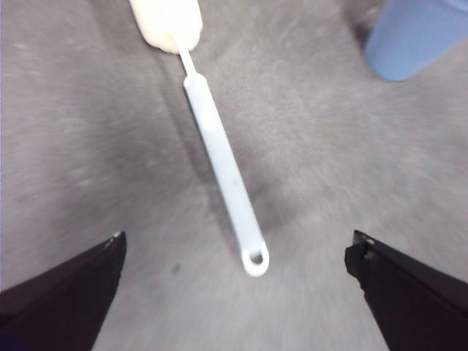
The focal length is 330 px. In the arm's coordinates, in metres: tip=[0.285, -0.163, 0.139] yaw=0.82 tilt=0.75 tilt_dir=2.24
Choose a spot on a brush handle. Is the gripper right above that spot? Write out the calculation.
Brush handle: pixel (223, 165)
Spot straight below the gripper: (217, 273)
Gap right in the image ≈ 0.001 m
Gap up in the image ≈ 0.081 m
Image right, in the arm's axes = (cos(yaw), sin(yaw)) = (cos(0.82), sin(0.82)) = (0.682, 0.731)
Image up, in the arm's axes = (-sin(yaw), cos(yaw)) = (-0.731, 0.682)
Move = gap right × image right + gap up × image up = 0.001 × (0.682, 0.731) + 0.081 × (-0.731, 0.682) = (-0.059, 0.056) m
New position = tip + move = (0.285, -0.163) + (-0.059, 0.056) = (0.226, -0.107) m
Distance to move = √((-0.059)² + 0.056²) = 0.081 m
Lined up (within 0.02 m)? 0.081 ≥ 0.02, so no
